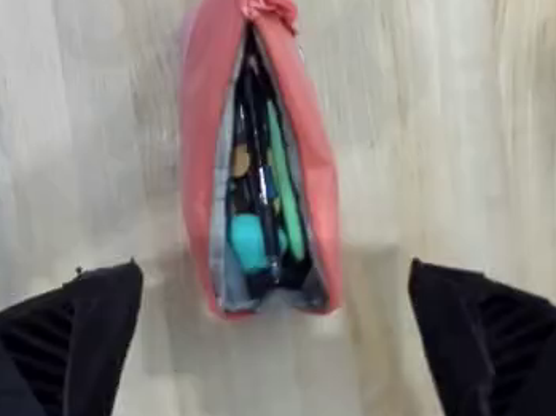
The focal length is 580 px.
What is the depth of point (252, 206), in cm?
39.8
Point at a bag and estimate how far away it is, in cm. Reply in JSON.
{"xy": [257, 155], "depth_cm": 39.0}
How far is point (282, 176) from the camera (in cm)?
38.8
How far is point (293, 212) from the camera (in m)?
0.392
